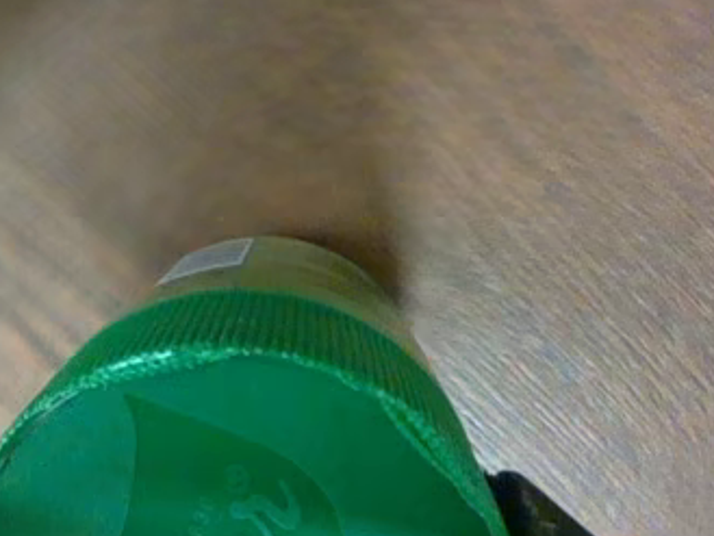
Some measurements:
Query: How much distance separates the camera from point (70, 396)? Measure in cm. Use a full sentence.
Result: The range from the camera to point (70, 396) is 6.5 cm.
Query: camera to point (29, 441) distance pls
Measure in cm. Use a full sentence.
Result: The camera is separated from point (29, 441) by 6.5 cm.
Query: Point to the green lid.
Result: (235, 519)
